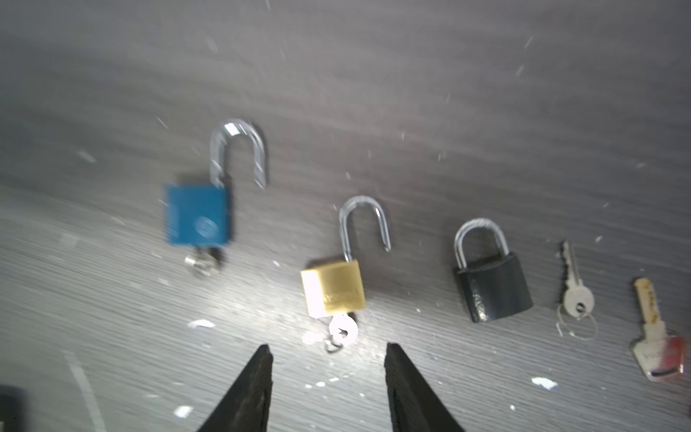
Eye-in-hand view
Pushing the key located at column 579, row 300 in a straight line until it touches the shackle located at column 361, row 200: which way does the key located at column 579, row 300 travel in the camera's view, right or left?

left

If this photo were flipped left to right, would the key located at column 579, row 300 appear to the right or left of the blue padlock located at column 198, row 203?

left

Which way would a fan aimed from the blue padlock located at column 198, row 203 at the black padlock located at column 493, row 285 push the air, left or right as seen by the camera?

right

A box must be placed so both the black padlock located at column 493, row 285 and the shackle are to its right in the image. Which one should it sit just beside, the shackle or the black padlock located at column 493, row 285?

the shackle

